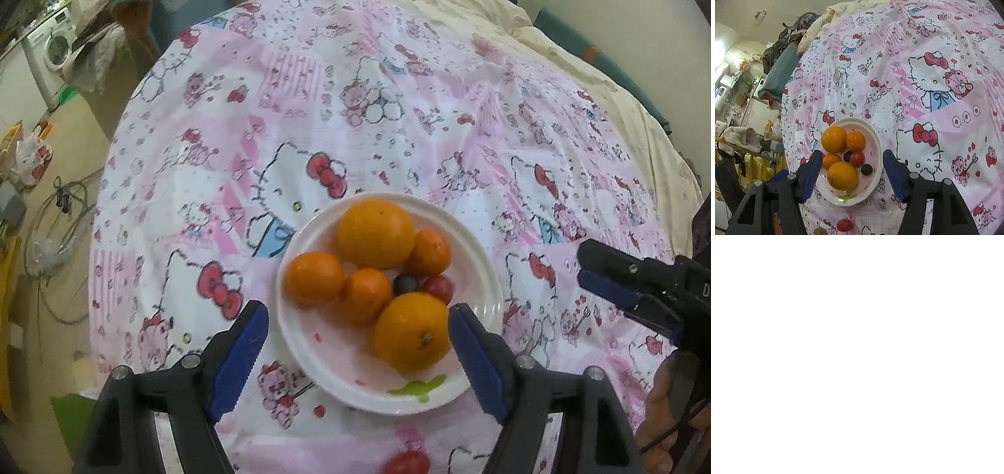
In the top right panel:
Seen from the camera, the red cherry tomato near [857, 158] lies at a depth of twenty-three centimetres.
Straight-line distance, the point at [840, 202] to the point at [912, 105]: twenty-three centimetres.
The range from the camera to the point at [936, 86] is nineteen centimetres.
The point at [815, 140] has a depth from the camera of thirty-four centimetres.
The estimated distance from the point at [751, 116] to the red cherry tomato near [857, 158] is two hundred fifty-seven centimetres.
Compared with the point at [866, 196], the point at [912, 105] is farther from the lens by three centimetres.
Of the point at [751, 116] and the point at [840, 202], the lower depth value goes to the point at [840, 202].
